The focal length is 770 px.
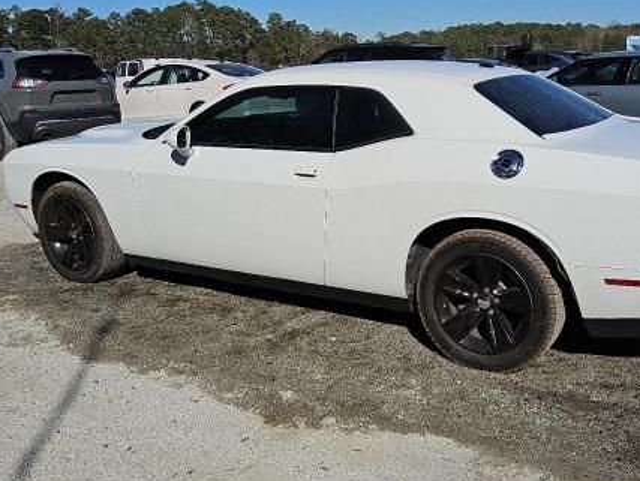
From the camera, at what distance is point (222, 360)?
4345 millimetres

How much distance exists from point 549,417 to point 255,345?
175cm

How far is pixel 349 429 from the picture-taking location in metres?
3.53

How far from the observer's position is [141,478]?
3.23 metres

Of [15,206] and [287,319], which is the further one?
[15,206]

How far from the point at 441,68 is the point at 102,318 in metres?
2.65

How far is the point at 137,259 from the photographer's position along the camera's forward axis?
5360mm

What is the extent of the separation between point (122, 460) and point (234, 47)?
1872 inches

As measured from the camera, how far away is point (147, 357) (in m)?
4.44

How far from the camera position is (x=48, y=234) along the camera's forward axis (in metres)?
5.81

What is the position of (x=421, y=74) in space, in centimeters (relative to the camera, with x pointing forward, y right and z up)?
(426, 57, 93)

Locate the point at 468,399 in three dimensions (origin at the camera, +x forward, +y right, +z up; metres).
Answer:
(3.73, 0.72, -0.77)

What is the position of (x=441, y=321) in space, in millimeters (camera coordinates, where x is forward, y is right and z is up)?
(4058, 643, -428)

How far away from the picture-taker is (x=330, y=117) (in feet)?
14.3

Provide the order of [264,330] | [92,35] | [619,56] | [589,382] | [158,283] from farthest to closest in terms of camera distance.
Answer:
[92,35] → [619,56] → [158,283] → [264,330] → [589,382]

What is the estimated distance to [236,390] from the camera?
3976 millimetres

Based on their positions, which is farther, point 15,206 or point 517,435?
point 15,206

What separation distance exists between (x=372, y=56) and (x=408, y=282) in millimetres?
13220

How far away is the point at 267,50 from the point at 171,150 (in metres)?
45.0

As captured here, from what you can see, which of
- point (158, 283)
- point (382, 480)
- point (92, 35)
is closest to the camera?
point (382, 480)

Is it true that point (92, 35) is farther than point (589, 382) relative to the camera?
Yes

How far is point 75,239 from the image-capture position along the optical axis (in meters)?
5.65

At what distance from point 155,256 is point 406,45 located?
12312 mm
